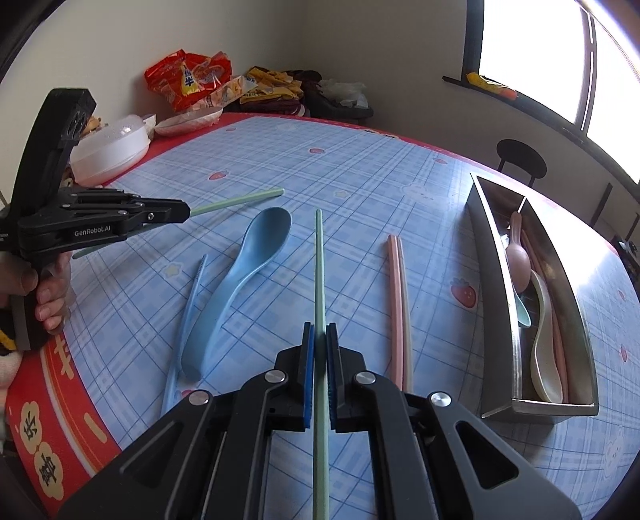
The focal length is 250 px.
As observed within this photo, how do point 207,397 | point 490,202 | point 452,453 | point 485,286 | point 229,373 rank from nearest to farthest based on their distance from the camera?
point 452,453, point 207,397, point 229,373, point 485,286, point 490,202

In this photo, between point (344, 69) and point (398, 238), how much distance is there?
124.1 centimetres

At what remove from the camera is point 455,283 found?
0.181 metres

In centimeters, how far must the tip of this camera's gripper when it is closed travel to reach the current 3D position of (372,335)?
3.9

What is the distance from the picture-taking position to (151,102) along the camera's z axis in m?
0.536

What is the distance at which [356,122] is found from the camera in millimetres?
1050

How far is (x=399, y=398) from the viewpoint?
2.61 inches

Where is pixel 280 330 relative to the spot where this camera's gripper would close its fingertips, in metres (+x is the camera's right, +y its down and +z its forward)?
(-0.025, 0.004, 0.021)

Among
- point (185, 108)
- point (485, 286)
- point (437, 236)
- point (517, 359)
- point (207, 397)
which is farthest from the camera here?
point (185, 108)

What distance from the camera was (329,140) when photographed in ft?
1.352

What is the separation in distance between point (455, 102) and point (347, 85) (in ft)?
1.668

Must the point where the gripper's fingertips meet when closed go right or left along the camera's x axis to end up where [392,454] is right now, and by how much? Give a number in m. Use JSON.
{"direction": "right", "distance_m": 0.017}

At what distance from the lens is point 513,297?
118 mm

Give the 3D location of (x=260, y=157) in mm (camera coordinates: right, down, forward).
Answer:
(-90, -168, 349)

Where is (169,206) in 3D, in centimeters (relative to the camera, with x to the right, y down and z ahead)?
(-12.2, -4.9, 17.1)

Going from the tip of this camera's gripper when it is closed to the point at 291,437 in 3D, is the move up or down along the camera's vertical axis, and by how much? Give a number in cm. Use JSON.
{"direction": "down", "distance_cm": 5.2}

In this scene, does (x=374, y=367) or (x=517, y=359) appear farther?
(x=374, y=367)

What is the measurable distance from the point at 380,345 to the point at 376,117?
1.245 metres

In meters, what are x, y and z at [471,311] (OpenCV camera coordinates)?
(0.117, 0.035, 0.161)

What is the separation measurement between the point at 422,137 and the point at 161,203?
47.39 inches

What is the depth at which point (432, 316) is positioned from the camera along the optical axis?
15.9cm

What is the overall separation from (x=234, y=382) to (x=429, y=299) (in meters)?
0.145

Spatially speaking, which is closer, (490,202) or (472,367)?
(472,367)

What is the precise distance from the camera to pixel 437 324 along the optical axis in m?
0.154

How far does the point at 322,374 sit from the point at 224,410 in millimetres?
51

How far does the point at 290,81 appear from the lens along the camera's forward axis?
32.79 inches

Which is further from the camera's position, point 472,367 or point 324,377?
point 472,367
